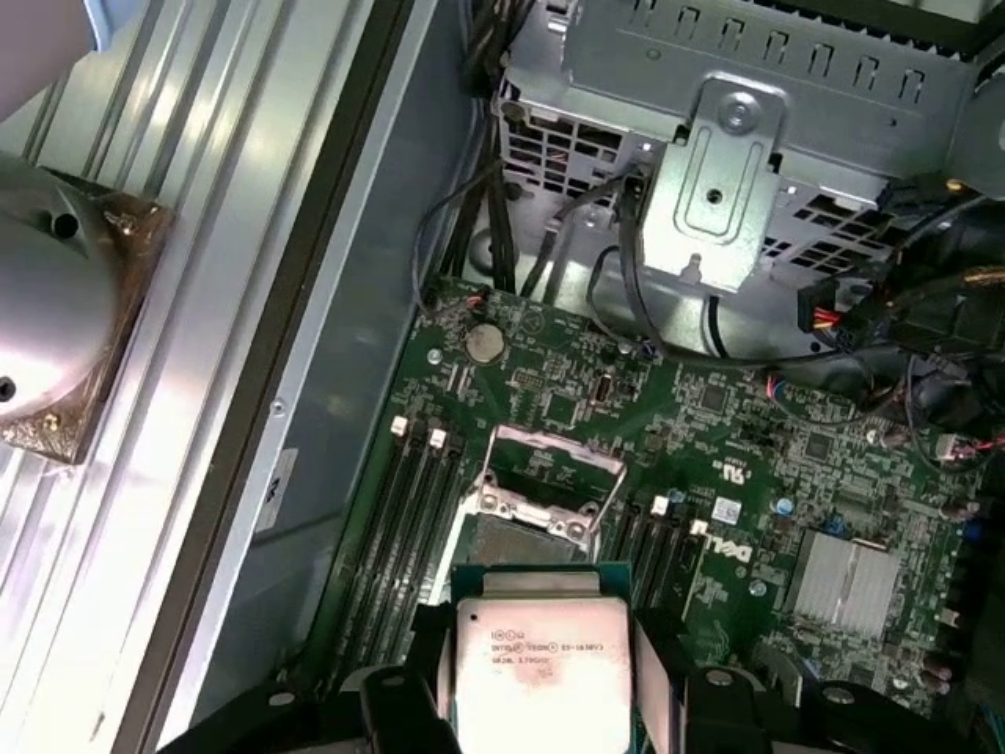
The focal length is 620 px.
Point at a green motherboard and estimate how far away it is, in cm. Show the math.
Pixel: (741, 503)
Edges: (364, 471), (950, 627)
Apparent size = sqrt((950 - 364)**2 + (627 - 471)**2) = 606 px
Actual size ~ 30.8 cm
Distance from the camera = focal length * actual size / apparent size = 620 * 30.8 / 606 = 31.5 cm
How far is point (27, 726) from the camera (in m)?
0.35
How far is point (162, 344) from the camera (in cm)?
36.2
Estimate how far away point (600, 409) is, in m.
0.33
